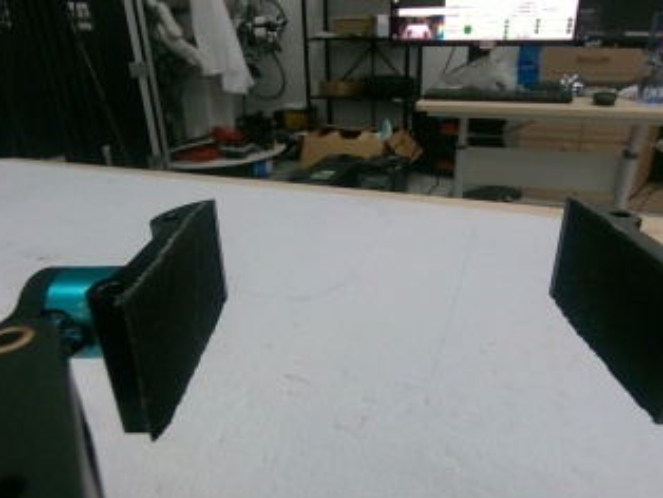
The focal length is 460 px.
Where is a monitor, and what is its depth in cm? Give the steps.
Location: (429, 22)
Endpoints: (391, 22), (575, 22)
Apparent span = 575 − 391 = 184 px
Physical span ≈ 61.1 cm
Depth = focal length × physical span / apparent span = 460 × 61.1 / 184 = 152.8 cm
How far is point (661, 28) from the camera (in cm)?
122.7
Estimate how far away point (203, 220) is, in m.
0.102
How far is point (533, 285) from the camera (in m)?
0.293
